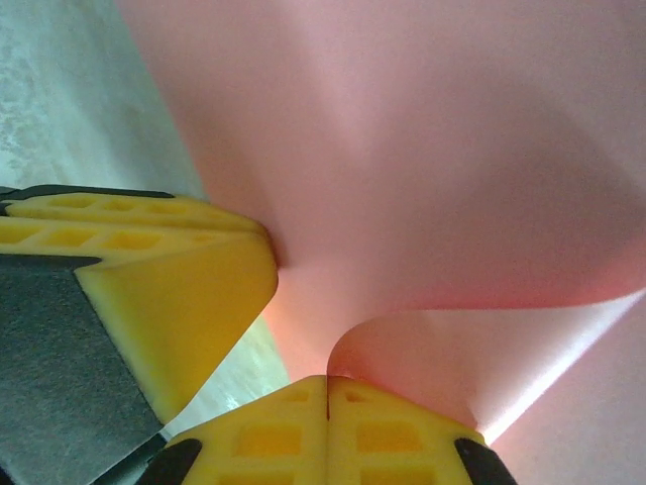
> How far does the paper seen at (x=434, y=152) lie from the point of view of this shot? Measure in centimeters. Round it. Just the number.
6
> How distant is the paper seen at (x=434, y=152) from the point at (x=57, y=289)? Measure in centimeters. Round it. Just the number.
7
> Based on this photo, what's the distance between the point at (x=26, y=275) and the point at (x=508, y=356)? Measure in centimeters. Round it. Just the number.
8
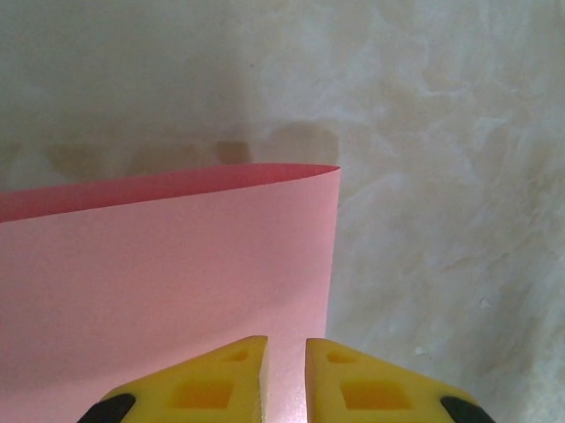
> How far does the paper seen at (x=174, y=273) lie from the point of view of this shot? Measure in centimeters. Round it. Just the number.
9
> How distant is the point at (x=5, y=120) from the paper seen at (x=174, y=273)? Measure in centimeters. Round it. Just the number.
4
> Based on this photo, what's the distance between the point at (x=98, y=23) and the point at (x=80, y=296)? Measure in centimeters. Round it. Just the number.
5
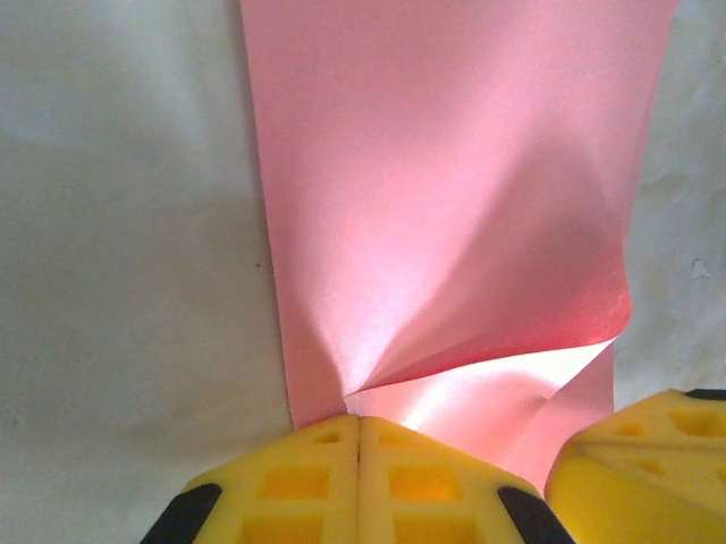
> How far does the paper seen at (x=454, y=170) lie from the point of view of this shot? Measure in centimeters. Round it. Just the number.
8
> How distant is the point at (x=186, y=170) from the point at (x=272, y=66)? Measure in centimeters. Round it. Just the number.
2
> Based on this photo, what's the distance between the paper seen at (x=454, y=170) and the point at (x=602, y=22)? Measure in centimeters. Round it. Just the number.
5
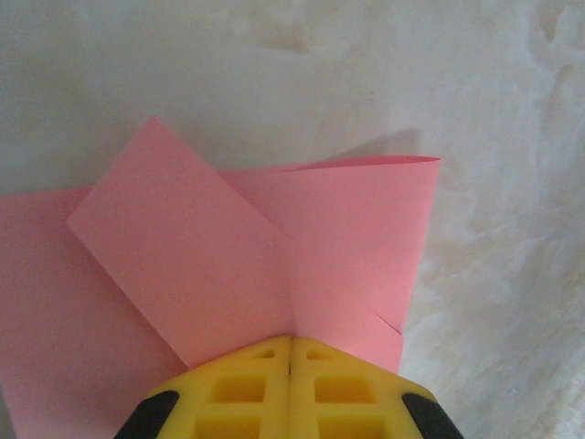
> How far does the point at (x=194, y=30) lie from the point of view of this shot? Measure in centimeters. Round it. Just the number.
6
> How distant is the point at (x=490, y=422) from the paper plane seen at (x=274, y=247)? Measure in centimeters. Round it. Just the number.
20
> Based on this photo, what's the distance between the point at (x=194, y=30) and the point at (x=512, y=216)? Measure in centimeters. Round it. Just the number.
12
